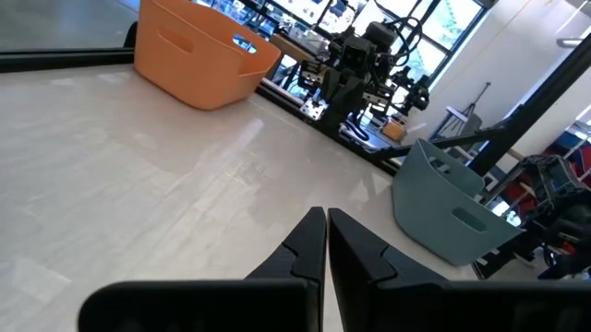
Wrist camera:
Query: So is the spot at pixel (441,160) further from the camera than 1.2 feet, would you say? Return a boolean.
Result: True
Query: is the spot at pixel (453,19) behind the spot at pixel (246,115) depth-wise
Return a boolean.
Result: True
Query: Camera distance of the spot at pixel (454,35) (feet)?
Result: 12.1 feet.
